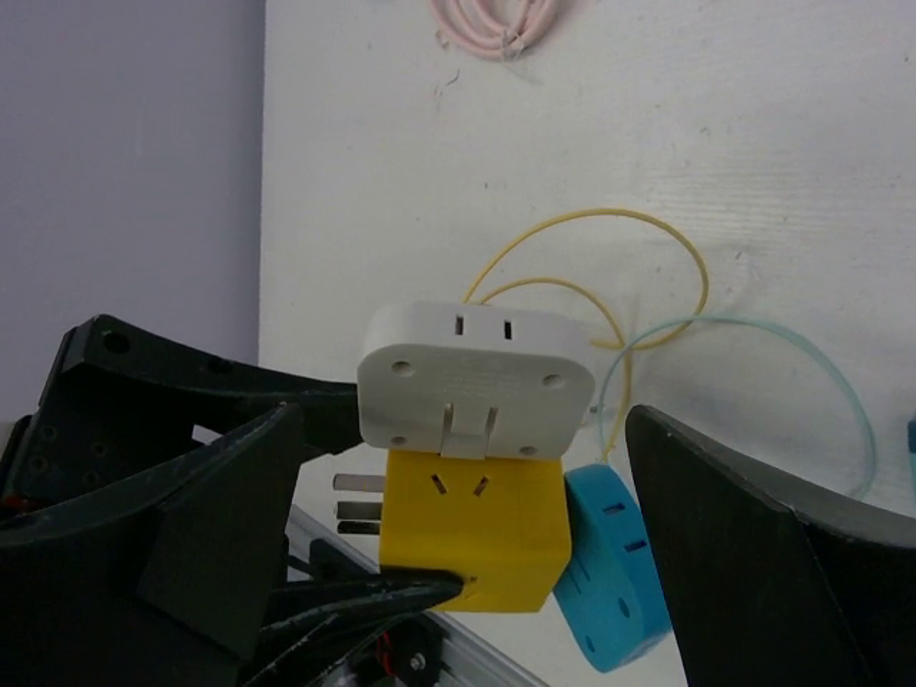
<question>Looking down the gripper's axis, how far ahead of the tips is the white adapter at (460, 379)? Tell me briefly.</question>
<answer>Something like 0.007 m.</answer>
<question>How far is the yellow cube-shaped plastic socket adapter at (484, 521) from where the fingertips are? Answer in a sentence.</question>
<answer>The gap is 0.039 m.</answer>
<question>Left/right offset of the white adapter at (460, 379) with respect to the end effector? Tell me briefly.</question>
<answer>From here, 0.001 m left.</answer>
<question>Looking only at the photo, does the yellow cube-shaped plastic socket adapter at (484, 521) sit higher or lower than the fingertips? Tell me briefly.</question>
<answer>The yellow cube-shaped plastic socket adapter at (484, 521) is lower in the photo.</answer>
